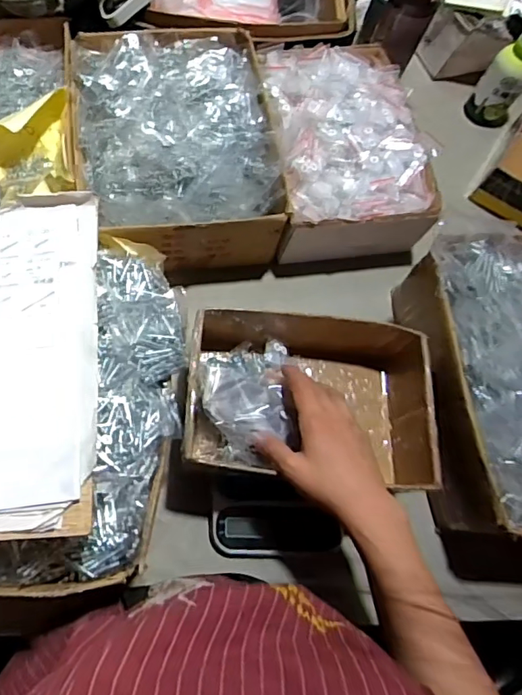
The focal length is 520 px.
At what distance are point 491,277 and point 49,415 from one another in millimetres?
487

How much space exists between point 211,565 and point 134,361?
0.844ft

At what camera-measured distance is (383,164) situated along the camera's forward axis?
25.98 inches

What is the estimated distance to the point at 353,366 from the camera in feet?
2.16

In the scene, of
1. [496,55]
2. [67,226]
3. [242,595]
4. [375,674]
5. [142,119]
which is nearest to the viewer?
[375,674]

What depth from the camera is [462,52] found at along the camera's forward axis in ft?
2.66

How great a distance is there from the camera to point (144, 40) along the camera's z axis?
2.152ft

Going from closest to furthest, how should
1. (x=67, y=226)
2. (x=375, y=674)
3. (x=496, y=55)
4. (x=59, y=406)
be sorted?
(x=375, y=674)
(x=59, y=406)
(x=67, y=226)
(x=496, y=55)

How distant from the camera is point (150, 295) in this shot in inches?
21.02

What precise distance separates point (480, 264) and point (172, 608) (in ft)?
1.59

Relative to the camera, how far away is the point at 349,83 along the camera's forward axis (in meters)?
0.68

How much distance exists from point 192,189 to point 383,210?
0.778ft

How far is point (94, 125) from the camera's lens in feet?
2.02

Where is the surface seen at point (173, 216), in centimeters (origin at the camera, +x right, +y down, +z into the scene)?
(-11.2, -16.5, 62.4)

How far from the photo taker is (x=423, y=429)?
57.4cm

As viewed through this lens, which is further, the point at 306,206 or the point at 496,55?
the point at 496,55

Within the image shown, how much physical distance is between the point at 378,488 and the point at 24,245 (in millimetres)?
406

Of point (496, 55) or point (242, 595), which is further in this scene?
point (496, 55)

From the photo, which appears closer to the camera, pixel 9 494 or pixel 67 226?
pixel 9 494

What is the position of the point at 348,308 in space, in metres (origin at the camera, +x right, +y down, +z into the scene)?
(0.111, -0.060, 0.741)

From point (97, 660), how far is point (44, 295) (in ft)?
0.99

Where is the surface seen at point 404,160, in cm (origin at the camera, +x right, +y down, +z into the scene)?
(17.1, -23.8, 66.6)

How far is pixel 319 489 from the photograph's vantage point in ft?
1.60
